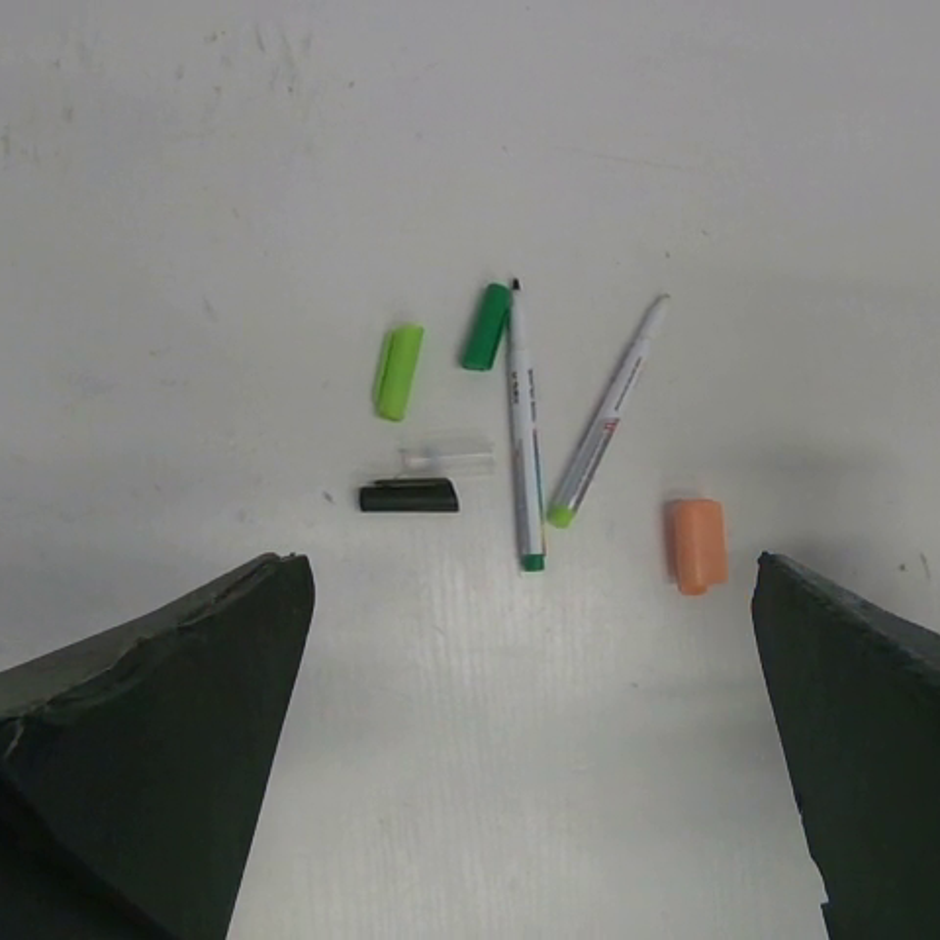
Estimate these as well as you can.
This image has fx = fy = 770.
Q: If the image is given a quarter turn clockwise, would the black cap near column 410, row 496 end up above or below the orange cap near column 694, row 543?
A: above
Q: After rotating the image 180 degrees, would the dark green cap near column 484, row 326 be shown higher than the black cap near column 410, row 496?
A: no
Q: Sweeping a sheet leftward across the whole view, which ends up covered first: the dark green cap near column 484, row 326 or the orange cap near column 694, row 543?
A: the orange cap
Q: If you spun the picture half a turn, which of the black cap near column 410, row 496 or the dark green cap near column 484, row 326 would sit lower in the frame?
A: the dark green cap
